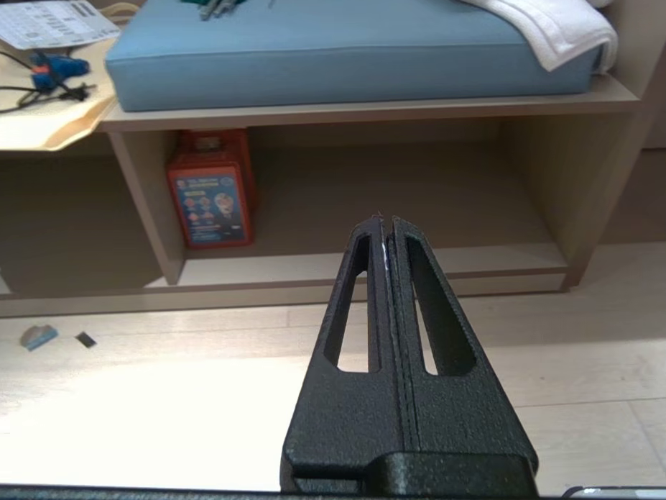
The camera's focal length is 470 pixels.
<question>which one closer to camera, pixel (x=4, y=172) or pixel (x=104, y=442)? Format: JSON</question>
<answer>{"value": "pixel (x=104, y=442)"}</answer>
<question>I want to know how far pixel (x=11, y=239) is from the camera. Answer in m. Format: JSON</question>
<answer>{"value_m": 1.035}</answer>
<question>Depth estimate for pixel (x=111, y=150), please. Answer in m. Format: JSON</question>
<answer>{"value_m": 1.254}</answer>
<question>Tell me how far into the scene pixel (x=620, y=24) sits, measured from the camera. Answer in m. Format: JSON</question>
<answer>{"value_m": 0.723}</answer>
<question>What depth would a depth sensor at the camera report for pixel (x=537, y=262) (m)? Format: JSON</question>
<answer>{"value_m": 0.933}</answer>
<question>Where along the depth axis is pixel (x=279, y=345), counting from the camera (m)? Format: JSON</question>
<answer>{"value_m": 0.896}</answer>
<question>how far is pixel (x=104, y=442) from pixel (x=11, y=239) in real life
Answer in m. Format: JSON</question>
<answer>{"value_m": 0.544}</answer>
